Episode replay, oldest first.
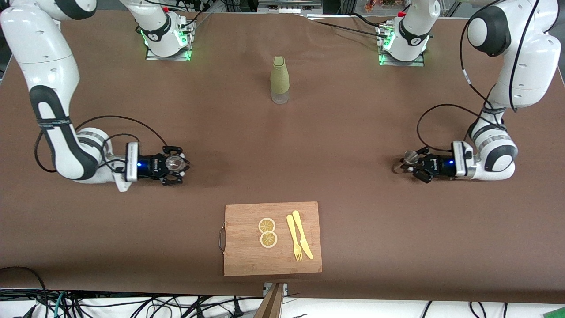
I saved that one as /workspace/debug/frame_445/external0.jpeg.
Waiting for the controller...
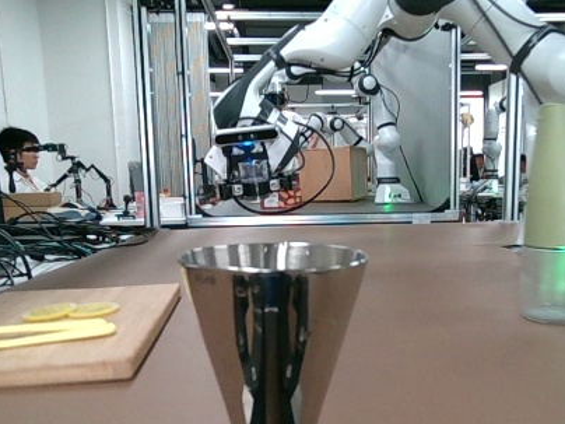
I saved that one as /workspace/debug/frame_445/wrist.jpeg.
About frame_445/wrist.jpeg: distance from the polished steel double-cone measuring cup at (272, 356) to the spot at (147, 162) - 1.725m
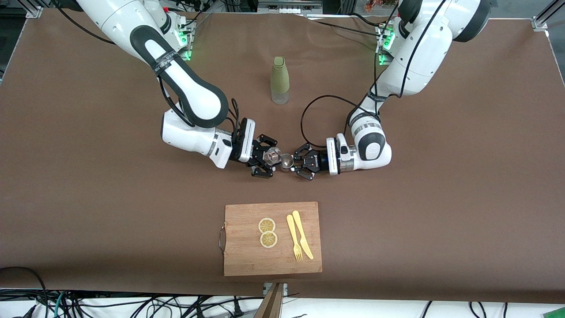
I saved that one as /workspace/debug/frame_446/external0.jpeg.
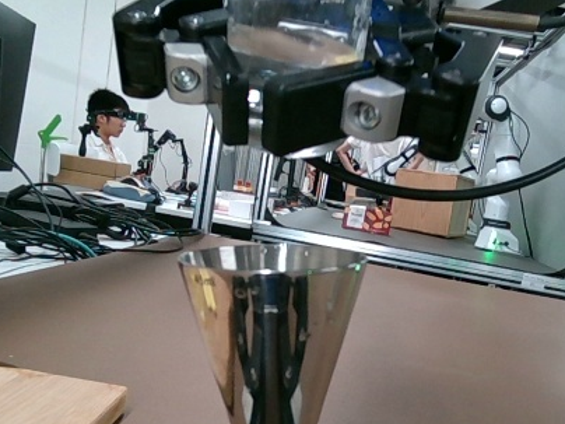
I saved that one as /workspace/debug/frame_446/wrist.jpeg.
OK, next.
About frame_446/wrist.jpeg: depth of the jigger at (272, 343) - 0.113m
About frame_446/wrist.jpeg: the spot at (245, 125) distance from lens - 0.213m
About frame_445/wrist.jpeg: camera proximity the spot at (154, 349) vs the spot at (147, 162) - The spot at (154, 349)
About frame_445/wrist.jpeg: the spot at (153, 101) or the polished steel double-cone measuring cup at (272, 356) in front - The polished steel double-cone measuring cup at (272, 356)
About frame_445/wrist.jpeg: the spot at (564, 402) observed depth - 0.366m
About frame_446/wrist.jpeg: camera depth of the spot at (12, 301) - 0.597m
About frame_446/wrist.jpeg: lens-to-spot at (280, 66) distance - 0.206m
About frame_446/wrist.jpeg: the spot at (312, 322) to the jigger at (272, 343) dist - 0.009m
